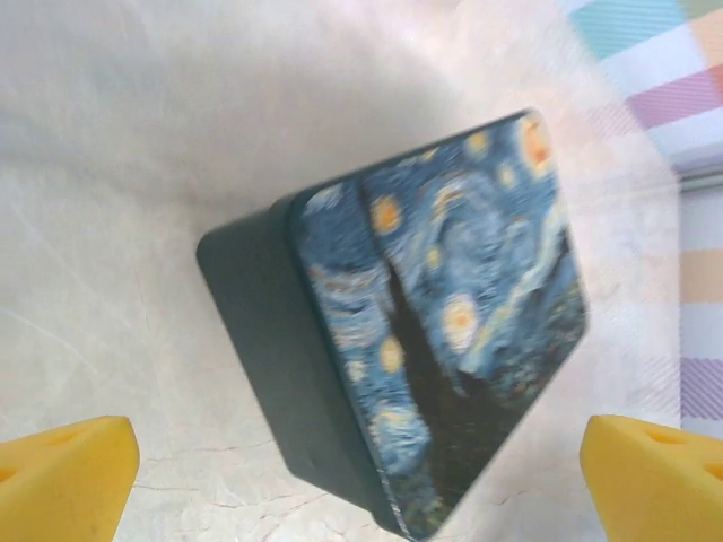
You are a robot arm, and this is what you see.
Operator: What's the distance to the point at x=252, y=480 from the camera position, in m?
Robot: 0.192 m.
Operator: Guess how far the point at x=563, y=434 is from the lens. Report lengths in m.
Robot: 0.382 m.
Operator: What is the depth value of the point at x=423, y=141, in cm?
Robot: 28.6 cm.
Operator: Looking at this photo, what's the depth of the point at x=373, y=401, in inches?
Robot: 5.6 in.
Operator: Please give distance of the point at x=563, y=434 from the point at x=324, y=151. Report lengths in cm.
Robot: 32.0 cm.
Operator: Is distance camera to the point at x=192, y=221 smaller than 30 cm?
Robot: Yes.
